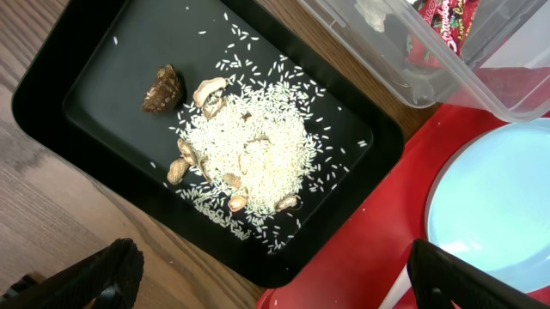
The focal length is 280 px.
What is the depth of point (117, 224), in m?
0.275
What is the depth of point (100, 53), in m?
0.240
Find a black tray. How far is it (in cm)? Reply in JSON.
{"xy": [87, 81], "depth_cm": 24.4}
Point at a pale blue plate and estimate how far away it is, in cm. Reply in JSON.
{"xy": [487, 220], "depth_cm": 28.8}
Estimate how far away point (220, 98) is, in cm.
24.9
